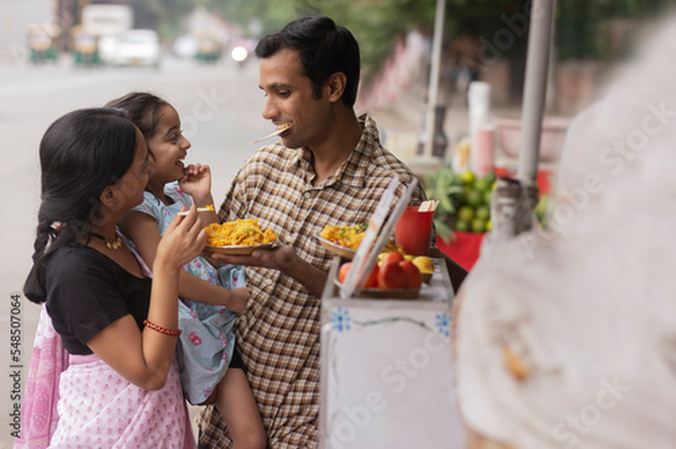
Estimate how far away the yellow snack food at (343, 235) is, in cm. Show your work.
Edge pixels: (323, 228), (362, 240)
Real span ~ 12.2 cm
Span in the image = sqrt((362 - 323)**2 + (240 - 228)**2) = 41 px
Focal length ~ 780 px
Depth = focal length * real span / span in the image = 780 * 12.2 / 41 = 232.1 cm
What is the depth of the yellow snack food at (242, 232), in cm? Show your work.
Edge pixels: (207, 242), (277, 235)
Real span ~ 21.9 cm
Span in the image = sqrt((277 - 207)**2 + (242 - 235)**2) = 70 px
Depth = focal length * real span / span in the image = 780 * 21.9 / 70 = 244.0 cm
